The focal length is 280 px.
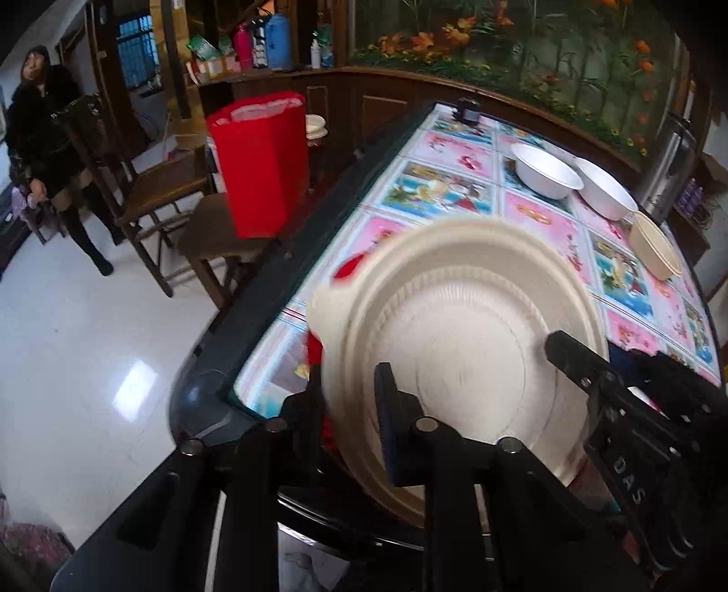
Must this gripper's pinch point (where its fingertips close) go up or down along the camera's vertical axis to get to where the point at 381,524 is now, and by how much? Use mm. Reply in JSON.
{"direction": "down", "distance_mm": 99}

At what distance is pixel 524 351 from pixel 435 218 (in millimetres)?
185

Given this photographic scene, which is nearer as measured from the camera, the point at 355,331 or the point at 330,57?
the point at 355,331

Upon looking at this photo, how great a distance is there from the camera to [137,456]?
2.295 feet

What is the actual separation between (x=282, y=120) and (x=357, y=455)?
546 millimetres

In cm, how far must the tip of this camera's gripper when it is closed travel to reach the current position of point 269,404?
7.1

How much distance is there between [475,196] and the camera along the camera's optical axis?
31.3 centimetres

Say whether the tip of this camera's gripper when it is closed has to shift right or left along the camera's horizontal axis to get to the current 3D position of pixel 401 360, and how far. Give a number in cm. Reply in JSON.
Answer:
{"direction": "right", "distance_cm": 2.7}

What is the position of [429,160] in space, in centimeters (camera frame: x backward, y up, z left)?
(-36.5, 20.1, -11.7)

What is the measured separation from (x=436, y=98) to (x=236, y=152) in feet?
3.536

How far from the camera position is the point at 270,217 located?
23.58 inches

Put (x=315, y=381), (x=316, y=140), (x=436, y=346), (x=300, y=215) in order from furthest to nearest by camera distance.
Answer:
1. (x=316, y=140)
2. (x=300, y=215)
3. (x=436, y=346)
4. (x=315, y=381)

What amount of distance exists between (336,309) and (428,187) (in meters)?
0.269

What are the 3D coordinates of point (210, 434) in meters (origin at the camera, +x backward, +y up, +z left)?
(-0.148, -0.087, 0.089)

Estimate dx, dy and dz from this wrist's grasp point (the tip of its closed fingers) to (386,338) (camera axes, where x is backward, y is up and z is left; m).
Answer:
(-0.010, 0.015, -0.019)

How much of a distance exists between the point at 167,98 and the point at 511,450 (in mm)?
2490

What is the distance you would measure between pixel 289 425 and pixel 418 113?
2.121 feet

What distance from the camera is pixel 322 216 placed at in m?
0.277

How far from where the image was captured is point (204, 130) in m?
1.544

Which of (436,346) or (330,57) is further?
(330,57)

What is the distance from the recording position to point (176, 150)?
6.139 feet

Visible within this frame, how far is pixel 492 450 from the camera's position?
0.215 feet

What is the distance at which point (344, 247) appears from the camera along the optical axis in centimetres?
25.2

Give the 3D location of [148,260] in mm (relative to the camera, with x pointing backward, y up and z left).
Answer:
(-940, 158, 839)

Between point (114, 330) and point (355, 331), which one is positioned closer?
point (355, 331)

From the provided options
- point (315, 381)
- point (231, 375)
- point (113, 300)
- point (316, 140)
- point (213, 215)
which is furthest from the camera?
point (113, 300)

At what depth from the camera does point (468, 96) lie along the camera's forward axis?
3.175ft
